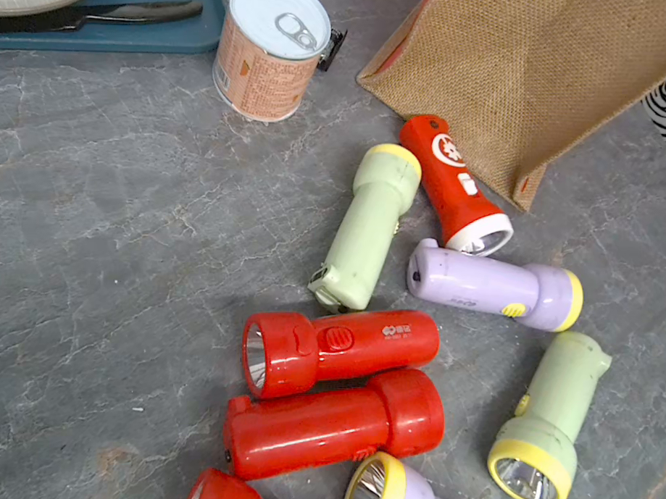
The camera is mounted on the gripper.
- If the red flashlight @ (298, 351) were pushed directly away from the lilac flashlight @ (535, 294), would it move to the left or right in the image?
- Left
- Were the photo printed and hung upside down on a wall, which of the red flashlight @ (298, 351) or the pale green flashlight @ (390, 170) would be seen nearer the ceiling?
- The red flashlight
- Which of the lilac flashlight @ (535, 294) or the pale green flashlight @ (390, 170) survives longer if the picture is cropped downward from its top?
- The lilac flashlight
